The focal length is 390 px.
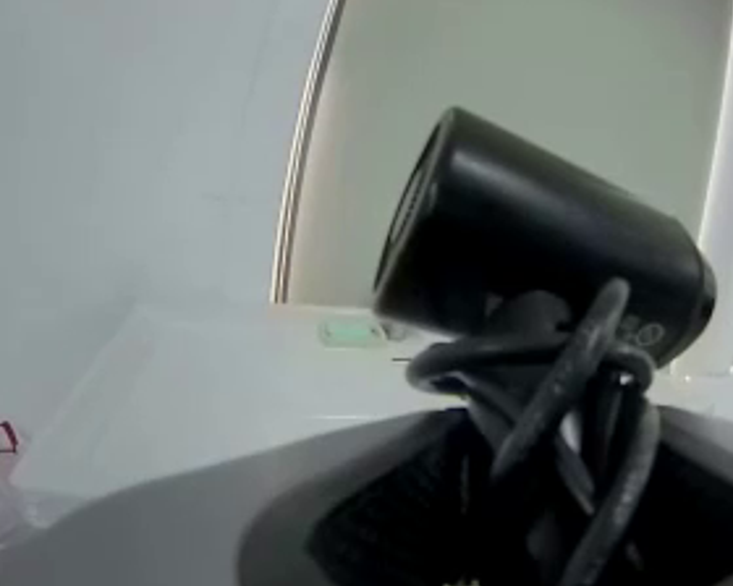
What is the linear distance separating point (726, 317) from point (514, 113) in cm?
117.4

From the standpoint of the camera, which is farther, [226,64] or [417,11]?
[417,11]

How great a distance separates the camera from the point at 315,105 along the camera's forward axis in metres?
0.861

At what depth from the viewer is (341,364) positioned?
2.346 ft

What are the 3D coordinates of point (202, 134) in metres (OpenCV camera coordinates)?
(-0.315, -0.275, 0.726)

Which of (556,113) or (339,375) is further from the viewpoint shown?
(556,113)

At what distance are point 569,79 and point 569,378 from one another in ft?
3.767

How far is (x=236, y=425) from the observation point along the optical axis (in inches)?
21.17

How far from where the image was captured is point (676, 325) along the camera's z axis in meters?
0.104

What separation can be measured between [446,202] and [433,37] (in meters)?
0.956

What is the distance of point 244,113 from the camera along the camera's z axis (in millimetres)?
724

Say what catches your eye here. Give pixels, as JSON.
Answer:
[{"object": "cord", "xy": [579, 422]}]

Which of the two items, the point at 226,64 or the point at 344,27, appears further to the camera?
the point at 344,27

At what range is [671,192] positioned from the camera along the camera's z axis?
1.071 meters

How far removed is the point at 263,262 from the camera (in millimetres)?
800

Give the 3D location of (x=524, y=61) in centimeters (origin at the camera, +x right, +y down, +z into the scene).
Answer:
(38.6, -62.4, 88.2)

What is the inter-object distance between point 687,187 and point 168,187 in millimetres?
1564

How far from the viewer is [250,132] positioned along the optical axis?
734 mm
